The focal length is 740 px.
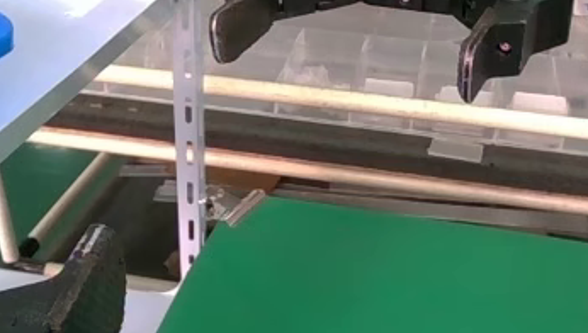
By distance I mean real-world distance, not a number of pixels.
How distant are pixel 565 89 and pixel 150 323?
68.6cm

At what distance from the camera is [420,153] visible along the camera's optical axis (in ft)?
3.326

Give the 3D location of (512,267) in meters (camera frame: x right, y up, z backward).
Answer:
(0.224, -0.104, -0.746)

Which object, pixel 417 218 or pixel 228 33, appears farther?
pixel 417 218

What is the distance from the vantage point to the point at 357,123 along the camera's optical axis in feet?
3.480

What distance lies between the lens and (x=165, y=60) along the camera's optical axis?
1085 millimetres

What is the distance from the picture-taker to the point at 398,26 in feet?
4.231

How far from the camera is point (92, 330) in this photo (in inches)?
5.19

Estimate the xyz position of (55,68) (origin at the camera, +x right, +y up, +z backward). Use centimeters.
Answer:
(-14.4, 5.9, -45.9)

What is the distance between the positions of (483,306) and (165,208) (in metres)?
0.971

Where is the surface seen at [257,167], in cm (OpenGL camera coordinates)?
(-5.1, -0.2, -105.3)

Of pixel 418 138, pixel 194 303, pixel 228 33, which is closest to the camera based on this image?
pixel 228 33

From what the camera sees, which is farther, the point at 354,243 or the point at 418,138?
the point at 418,138

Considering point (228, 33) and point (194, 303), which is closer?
point (228, 33)

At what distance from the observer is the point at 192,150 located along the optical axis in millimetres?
744

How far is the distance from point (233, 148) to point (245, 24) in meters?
0.742

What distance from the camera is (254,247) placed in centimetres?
76.1

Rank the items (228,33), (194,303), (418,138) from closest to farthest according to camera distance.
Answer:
(228,33) < (194,303) < (418,138)

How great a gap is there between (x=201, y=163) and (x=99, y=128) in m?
0.359

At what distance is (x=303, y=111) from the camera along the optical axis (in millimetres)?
1081

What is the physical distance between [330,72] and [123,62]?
0.303 meters

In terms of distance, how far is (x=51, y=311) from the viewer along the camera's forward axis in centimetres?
12.2

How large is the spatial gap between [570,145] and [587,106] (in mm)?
92
